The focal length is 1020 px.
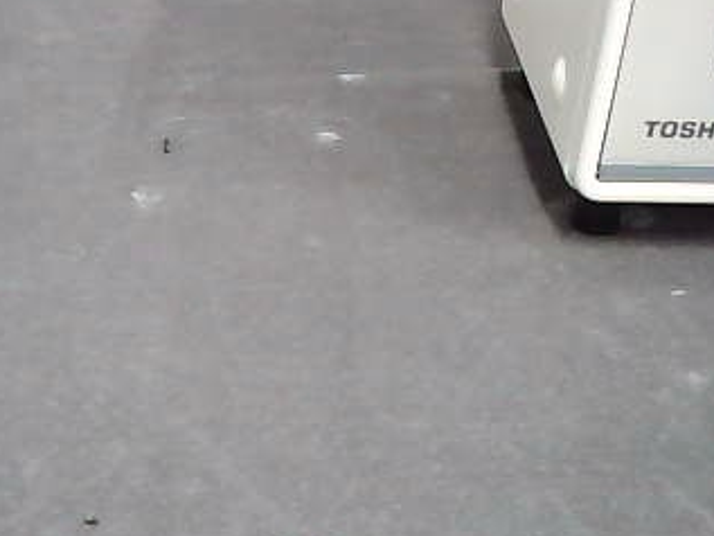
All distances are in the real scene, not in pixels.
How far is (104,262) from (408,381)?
131 millimetres

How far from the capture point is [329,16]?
641mm

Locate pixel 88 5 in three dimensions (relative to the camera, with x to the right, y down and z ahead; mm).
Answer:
(-166, -161, 643)

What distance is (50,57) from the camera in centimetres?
56.4

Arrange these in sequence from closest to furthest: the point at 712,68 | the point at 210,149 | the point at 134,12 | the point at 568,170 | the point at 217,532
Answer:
the point at 217,532, the point at 712,68, the point at 568,170, the point at 210,149, the point at 134,12

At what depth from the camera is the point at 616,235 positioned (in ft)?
1.38

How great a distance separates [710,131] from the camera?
381 millimetres

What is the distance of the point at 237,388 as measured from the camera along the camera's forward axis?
0.32 meters

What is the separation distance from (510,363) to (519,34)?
0.743 ft

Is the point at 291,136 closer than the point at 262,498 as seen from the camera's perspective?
No

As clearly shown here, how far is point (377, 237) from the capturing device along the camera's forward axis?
0.41 meters

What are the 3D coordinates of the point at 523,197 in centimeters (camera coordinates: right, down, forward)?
(7.1, -3.0, 44.8)

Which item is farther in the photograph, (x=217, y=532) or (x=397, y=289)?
(x=397, y=289)

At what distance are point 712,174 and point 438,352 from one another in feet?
0.42

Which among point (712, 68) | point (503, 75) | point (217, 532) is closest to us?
point (217, 532)

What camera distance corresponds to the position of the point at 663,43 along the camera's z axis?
36.5 centimetres

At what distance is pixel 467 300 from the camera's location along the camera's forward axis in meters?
0.38

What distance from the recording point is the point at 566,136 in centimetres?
40.6

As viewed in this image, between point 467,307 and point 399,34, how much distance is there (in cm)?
28.8

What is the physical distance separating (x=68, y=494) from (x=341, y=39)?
0.39m

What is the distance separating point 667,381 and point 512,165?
0.16 meters

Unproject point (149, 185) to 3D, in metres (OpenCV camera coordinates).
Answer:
(-0.089, -0.035, 0.441)

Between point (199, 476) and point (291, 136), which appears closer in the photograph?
point (199, 476)
